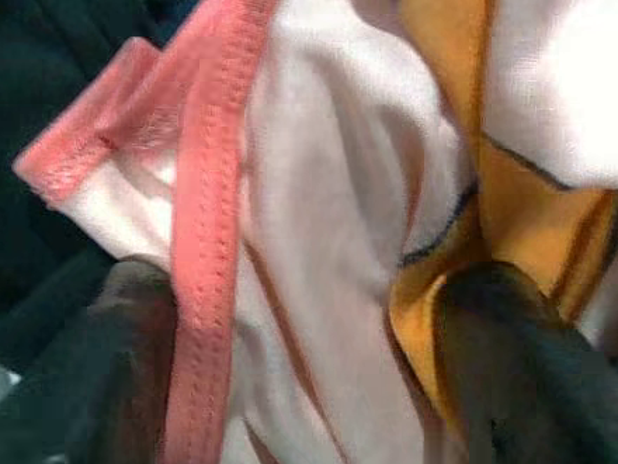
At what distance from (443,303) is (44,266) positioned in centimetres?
7.6

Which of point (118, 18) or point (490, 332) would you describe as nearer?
point (490, 332)

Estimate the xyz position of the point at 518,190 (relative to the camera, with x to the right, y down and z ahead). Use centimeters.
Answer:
(3.1, -0.6, 8.6)

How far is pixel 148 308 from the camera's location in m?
0.09

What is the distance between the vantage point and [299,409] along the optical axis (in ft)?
0.33

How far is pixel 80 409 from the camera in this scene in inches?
2.33

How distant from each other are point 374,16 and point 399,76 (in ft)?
0.04

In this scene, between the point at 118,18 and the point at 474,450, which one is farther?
the point at 118,18

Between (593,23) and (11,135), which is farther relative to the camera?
(11,135)

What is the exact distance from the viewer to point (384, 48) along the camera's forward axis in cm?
9.1

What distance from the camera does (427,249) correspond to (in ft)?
0.33

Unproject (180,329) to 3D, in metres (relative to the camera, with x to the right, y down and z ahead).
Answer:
(-0.022, 0.017, 0.095)

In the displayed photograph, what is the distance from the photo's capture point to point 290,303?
97 mm

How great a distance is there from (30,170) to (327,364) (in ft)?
0.20

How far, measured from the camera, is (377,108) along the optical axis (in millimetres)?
91

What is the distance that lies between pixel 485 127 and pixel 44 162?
0.07 meters

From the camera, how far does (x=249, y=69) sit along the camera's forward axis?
0.315ft

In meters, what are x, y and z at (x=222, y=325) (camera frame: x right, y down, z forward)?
(-0.015, 0.016, 0.096)

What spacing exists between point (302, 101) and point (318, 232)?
0.02 meters

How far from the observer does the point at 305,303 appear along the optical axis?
0.319 ft
